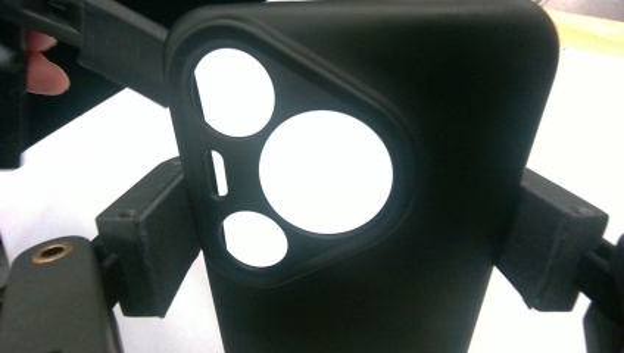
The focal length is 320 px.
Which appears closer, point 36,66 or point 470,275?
point 470,275

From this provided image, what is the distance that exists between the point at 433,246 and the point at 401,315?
23 mm

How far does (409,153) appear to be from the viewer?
0.062 meters

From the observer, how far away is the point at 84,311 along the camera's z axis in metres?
0.049

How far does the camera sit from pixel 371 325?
0.275 feet

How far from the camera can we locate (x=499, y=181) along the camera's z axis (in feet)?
0.219

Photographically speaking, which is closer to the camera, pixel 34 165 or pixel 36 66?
pixel 36 66

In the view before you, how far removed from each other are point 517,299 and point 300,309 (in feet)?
0.536

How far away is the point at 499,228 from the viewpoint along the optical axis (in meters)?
0.071

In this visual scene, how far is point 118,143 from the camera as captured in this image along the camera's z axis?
35.6 cm

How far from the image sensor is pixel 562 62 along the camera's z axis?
11.63 inches

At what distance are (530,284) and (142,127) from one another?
389mm

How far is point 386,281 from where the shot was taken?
3.00 inches

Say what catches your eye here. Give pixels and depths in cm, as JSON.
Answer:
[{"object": "black phone case", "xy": [442, 147], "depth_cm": 6.3}]

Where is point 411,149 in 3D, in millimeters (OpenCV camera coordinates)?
(19, -5, 62)

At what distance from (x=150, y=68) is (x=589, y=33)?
438mm

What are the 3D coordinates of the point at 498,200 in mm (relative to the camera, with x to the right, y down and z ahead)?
(40, 5, 68)
